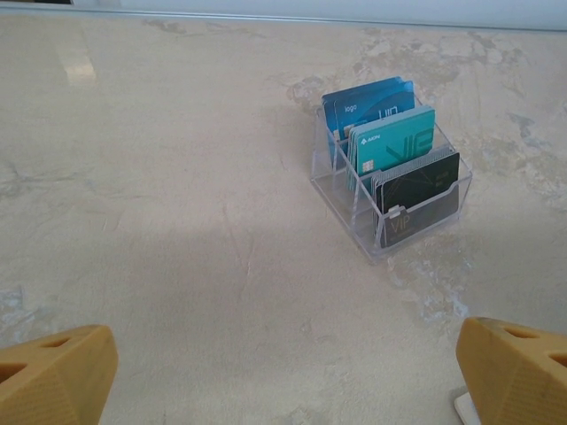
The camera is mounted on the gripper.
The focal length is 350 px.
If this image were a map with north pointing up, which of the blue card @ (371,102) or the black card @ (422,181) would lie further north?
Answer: The blue card
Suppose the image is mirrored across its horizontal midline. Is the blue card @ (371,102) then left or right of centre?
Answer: Right
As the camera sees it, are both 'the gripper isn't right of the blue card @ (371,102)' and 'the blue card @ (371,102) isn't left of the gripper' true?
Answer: Yes
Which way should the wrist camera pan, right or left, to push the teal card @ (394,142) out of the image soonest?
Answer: Left
